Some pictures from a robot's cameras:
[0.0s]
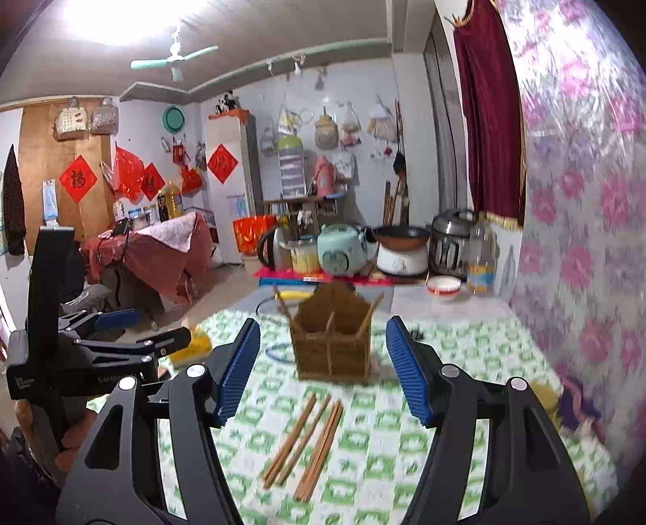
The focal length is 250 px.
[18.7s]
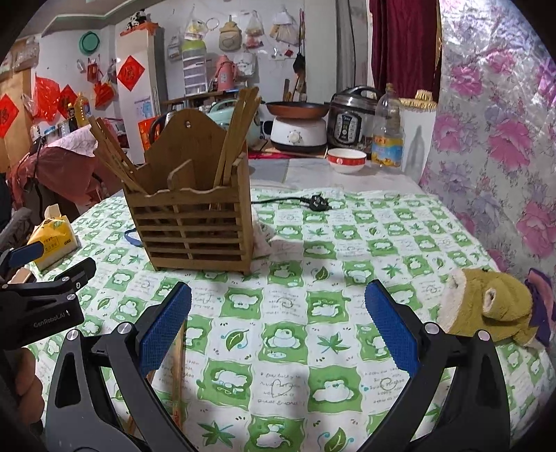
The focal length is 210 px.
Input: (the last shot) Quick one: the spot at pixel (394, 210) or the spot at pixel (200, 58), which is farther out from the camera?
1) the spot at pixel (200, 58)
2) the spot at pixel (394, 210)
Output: 1)
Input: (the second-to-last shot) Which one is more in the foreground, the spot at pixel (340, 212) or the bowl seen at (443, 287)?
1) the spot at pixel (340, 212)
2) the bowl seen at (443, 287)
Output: 2)
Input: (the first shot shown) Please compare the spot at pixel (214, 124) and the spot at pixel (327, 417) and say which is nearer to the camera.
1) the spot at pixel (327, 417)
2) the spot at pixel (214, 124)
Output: 1)
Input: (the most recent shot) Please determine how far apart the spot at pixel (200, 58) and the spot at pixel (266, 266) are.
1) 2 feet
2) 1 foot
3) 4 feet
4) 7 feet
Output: 4)
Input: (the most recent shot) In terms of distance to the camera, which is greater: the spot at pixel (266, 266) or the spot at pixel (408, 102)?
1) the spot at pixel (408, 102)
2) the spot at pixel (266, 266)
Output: 1)
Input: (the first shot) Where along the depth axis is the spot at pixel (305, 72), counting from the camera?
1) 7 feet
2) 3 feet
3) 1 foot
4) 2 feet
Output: 1)
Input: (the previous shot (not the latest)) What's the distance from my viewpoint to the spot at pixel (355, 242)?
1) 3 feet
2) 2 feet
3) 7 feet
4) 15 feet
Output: 1)
